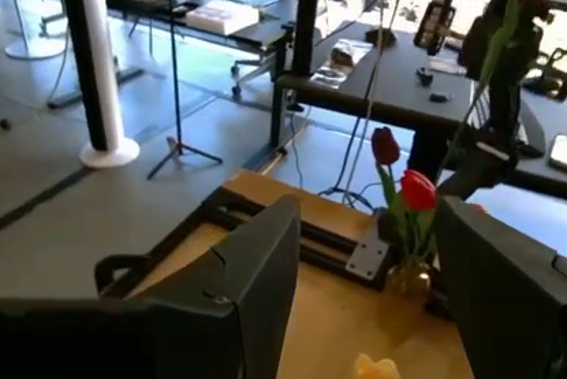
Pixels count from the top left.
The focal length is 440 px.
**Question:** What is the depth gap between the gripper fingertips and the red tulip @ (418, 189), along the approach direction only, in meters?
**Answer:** 0.31 m

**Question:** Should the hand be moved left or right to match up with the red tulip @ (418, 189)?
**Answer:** Right

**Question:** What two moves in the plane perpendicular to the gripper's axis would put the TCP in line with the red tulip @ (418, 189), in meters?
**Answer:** Right 0.09 m, down 0.14 m

